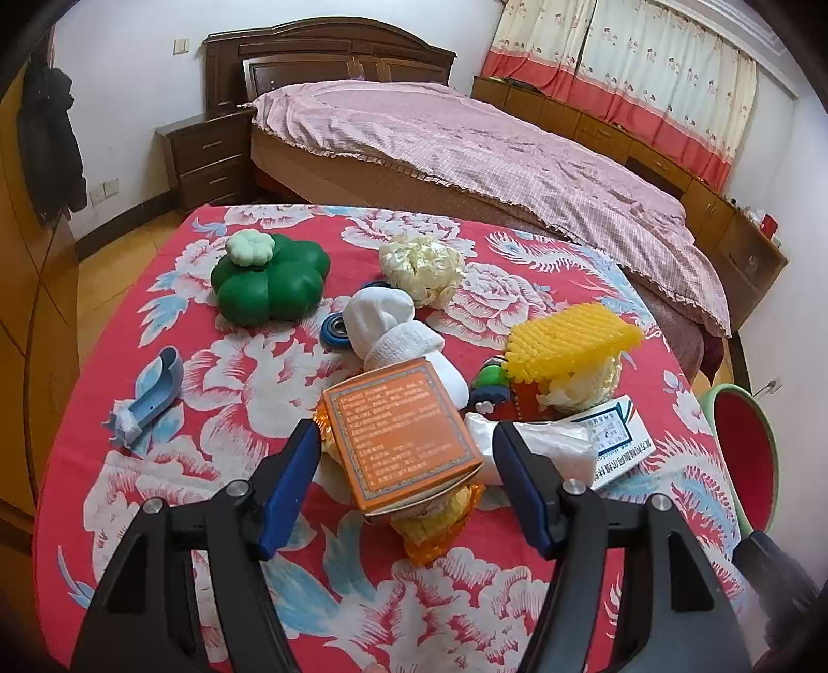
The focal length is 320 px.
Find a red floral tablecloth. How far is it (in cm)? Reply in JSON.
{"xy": [249, 373], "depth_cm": 18.3}
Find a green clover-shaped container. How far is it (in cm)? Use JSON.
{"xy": [269, 280], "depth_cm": 20.3}
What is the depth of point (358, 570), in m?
0.123
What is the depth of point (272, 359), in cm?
19.3
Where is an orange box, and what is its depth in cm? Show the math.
Position in the image: (399, 430)
Opposite edges: (340, 465), (456, 407)
Span in the image = √((456 - 340)² + (465 - 407)²) = 130 px
True span ≈ 4.5 cm
Distance from the camera = focal length · true span / span in the image = 320 · 4.5 / 130 = 11.1 cm
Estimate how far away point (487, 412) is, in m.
0.178
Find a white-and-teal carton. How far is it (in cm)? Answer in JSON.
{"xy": [616, 440], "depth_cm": 16.6}
